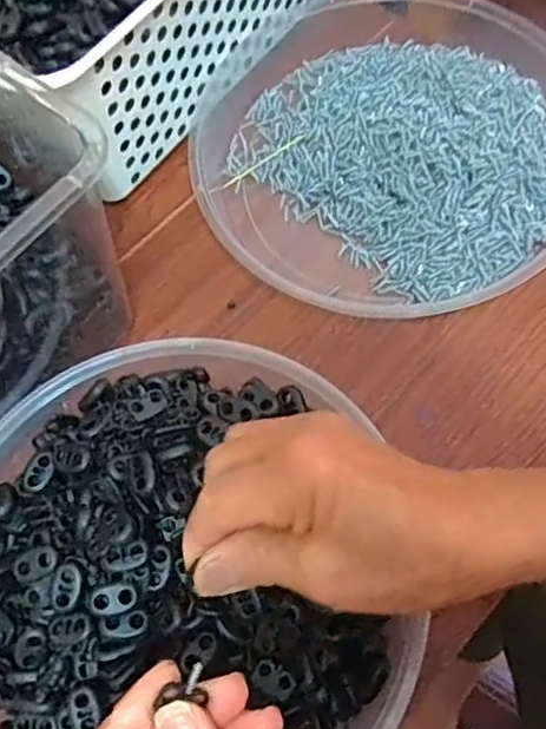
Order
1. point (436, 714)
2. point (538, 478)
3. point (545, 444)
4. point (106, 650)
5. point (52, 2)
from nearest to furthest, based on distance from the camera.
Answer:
point (538, 478) < point (106, 650) < point (545, 444) < point (52, 2) < point (436, 714)

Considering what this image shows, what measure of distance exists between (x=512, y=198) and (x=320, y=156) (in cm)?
11.9

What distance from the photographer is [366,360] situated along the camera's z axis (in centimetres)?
38.6

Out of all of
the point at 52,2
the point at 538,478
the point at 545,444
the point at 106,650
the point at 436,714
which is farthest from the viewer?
the point at 436,714

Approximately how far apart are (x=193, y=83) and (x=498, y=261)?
8.51 inches

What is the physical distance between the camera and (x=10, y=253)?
262 mm

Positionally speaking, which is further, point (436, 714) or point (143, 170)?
point (436, 714)

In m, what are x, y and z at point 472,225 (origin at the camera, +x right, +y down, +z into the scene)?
(0.115, -0.080, 0.394)

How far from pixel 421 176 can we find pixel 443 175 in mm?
13

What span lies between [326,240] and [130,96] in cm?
13.7

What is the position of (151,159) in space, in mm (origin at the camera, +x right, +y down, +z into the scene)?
(-77, -130, 442)

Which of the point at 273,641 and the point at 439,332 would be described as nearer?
the point at 273,641

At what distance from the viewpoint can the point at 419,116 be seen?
41.0 cm

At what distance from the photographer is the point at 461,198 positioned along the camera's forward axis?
15.62 inches

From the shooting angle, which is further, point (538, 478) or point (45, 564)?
point (45, 564)

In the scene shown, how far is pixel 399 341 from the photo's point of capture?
1.281 ft

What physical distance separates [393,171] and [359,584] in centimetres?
26.4

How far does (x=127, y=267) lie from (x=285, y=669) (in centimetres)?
25.7

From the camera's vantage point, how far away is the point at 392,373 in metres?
0.380

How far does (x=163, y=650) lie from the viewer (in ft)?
0.985

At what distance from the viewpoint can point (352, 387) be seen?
14.91 inches

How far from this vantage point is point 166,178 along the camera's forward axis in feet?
1.479

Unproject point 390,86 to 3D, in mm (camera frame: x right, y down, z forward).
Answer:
(74, -173, 431)
